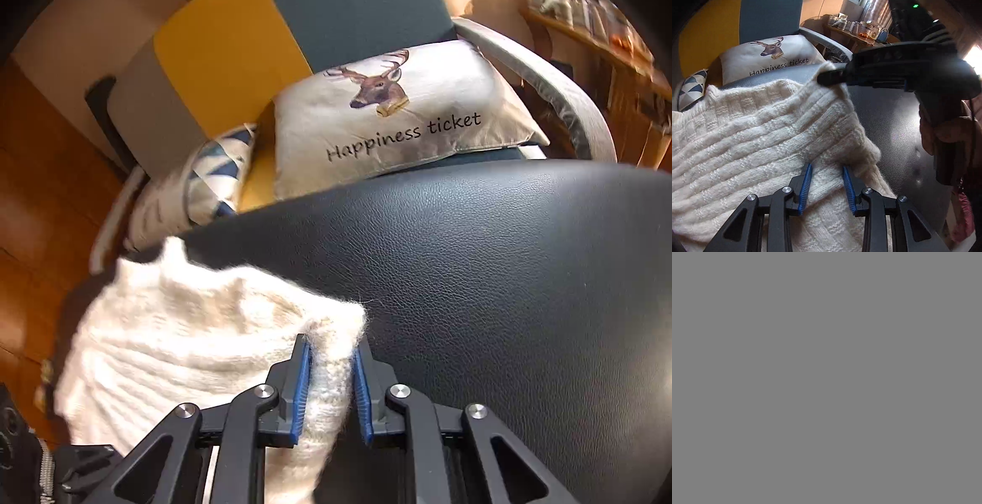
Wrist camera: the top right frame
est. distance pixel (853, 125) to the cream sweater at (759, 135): 4.0 inches
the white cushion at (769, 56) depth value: 14.7 inches
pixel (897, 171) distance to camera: 6.2 inches
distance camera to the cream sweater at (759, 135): 4.6 inches
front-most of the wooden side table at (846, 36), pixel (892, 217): pixel (892, 217)
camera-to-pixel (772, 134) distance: 4.8 inches
